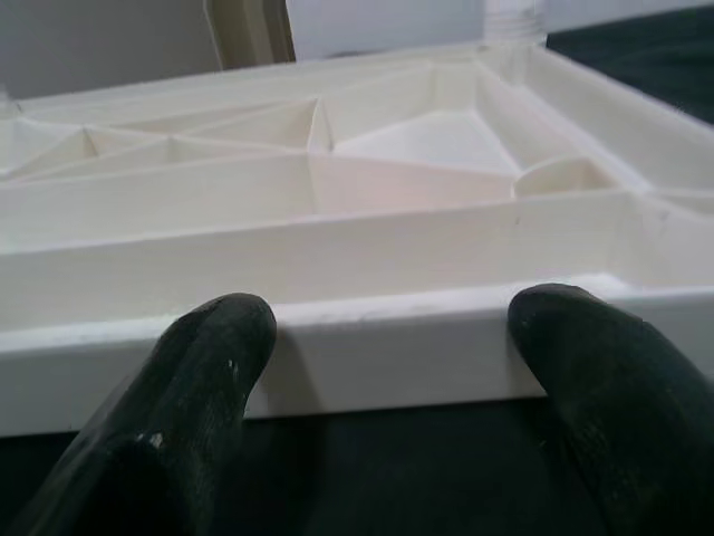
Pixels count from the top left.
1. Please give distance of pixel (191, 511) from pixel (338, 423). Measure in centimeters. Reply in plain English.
Pixel (338, 423) lies at a distance from pixel (191, 511) of about 6.5 centimeters.
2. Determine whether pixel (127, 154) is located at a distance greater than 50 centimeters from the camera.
nope
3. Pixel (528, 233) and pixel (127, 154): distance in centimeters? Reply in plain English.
Taking depth into account, pixel (528, 233) and pixel (127, 154) are 20.4 centimeters apart.
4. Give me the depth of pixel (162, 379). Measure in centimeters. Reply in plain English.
In camera coordinates, pixel (162, 379) has a depth of 6.3 centimeters.
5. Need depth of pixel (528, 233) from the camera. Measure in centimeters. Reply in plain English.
Relative to the camera, pixel (528, 233) sits at a depth of 14.0 centimeters.
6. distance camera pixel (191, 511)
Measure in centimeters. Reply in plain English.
Seen from the camera, pixel (191, 511) lies at a depth of 6.1 centimeters.
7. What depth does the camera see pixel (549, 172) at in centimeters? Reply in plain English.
Pixel (549, 172) appears at a camera distance of 15.9 centimeters.
